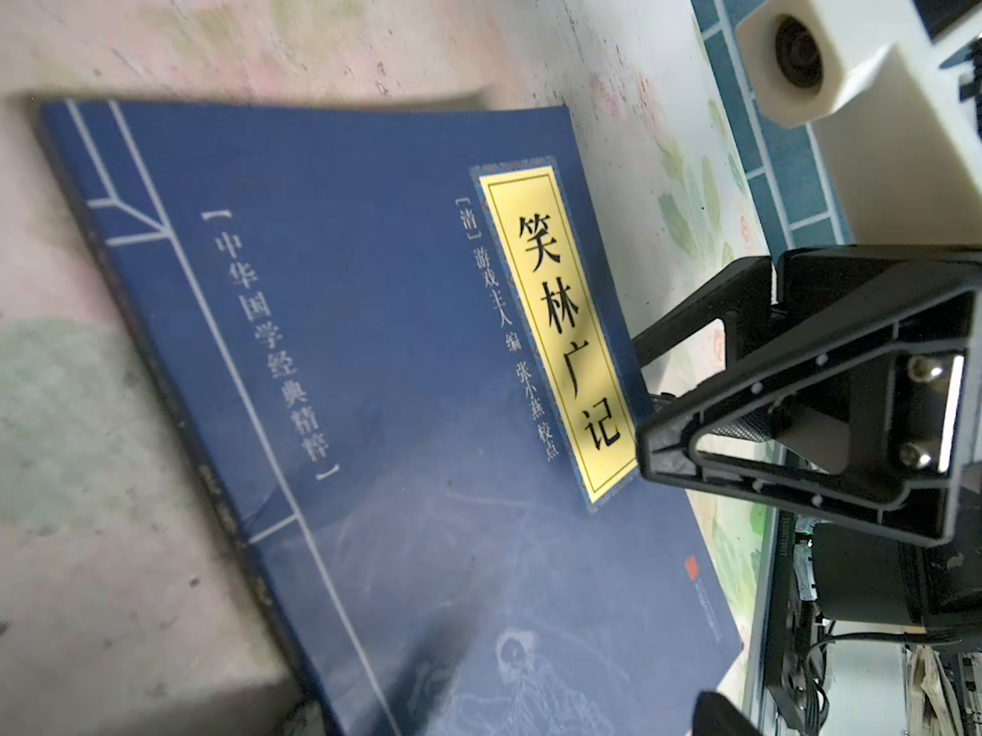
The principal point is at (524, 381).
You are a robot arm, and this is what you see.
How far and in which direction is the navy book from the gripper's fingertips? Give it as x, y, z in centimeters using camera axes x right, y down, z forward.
-3.2, -8.2, 1.7

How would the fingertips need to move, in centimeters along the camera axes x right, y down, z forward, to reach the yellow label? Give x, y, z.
0.6, -11.7, 5.8

